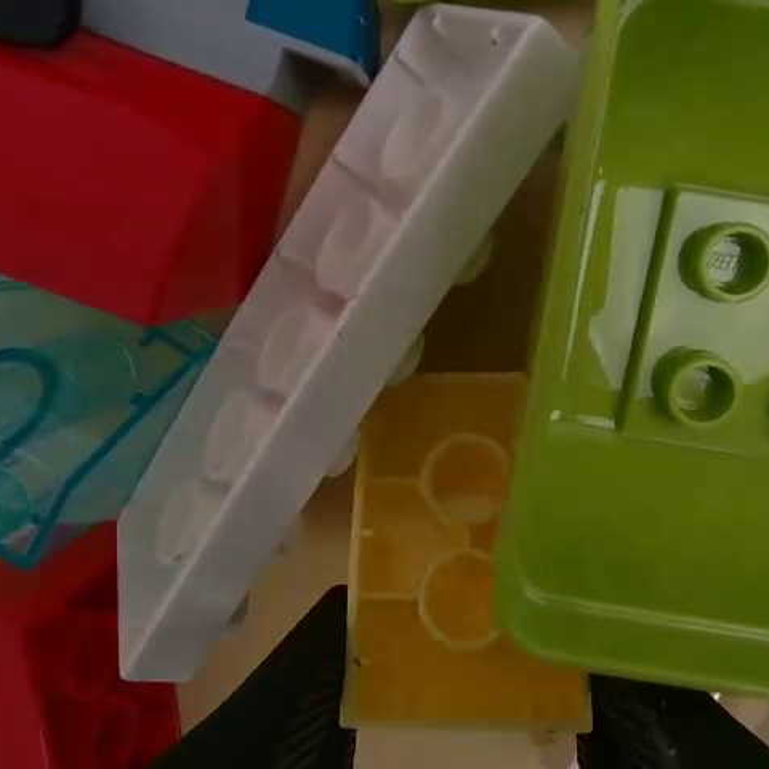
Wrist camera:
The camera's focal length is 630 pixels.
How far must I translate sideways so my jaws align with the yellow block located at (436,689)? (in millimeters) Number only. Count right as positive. -4
